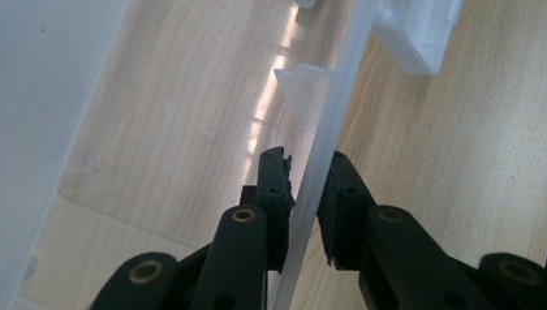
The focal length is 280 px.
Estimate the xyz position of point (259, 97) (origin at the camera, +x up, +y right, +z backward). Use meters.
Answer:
(0.037, -0.009, -0.183)

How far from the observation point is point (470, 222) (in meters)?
0.160

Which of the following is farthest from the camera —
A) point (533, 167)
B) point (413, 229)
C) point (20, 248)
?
point (20, 248)

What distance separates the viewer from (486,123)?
164 millimetres

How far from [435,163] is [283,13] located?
0.439 ft

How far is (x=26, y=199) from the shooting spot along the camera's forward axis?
0.196 m

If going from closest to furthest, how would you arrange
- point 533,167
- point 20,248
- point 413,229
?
point 413,229, point 533,167, point 20,248

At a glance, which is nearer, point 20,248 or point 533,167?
point 533,167

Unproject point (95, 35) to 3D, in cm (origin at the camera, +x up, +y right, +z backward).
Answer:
(8.6, -12.8, -20.1)

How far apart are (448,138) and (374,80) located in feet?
0.182

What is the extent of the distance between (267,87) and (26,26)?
0.181m

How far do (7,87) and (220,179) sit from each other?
0.553 feet

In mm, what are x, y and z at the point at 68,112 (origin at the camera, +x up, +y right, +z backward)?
(30, -147, -200)

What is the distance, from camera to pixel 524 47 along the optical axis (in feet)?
0.541

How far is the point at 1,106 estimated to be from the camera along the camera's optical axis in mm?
198

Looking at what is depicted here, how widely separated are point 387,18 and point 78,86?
0.211m

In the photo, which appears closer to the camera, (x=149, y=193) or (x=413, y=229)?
(x=413, y=229)

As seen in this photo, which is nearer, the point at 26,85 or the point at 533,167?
the point at 533,167

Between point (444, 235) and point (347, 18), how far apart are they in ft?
0.472

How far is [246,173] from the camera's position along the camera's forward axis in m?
0.180

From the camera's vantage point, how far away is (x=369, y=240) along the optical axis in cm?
7.1

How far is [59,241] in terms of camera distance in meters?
0.192

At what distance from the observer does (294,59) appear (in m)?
0.182
